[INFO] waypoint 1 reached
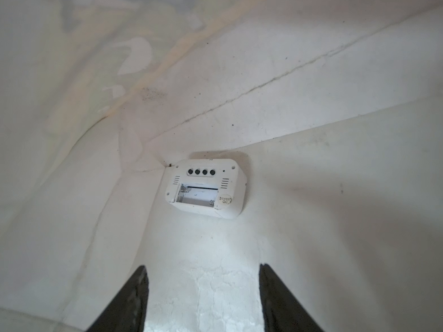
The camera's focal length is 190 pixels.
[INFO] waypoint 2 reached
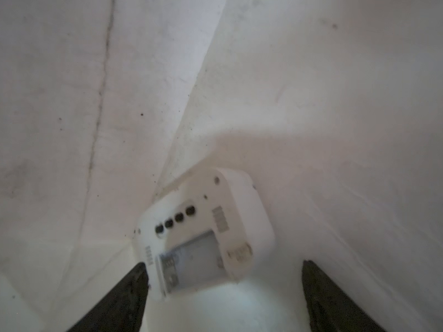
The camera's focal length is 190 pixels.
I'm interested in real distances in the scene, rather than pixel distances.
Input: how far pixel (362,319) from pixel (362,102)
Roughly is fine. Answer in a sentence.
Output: My estimate is 3 inches.
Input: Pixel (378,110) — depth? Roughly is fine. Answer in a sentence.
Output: Its depth is about 3 inches.
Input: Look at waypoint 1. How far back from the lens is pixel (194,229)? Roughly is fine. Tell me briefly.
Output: About 9 inches.
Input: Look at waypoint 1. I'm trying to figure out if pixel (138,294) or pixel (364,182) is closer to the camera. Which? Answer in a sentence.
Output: Pretty sure it's pixel (138,294).
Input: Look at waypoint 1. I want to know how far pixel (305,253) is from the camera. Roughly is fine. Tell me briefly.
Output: Estimated at 7 inches.
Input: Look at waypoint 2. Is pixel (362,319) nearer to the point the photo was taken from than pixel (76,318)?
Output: yes
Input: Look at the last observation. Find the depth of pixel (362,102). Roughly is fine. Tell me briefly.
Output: Somewhere near 3 inches.
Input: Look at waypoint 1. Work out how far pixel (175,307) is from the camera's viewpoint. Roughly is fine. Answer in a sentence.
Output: Its depth is about 8 inches.
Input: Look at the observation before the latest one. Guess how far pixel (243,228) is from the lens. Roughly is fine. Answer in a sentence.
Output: It's 8 inches away.
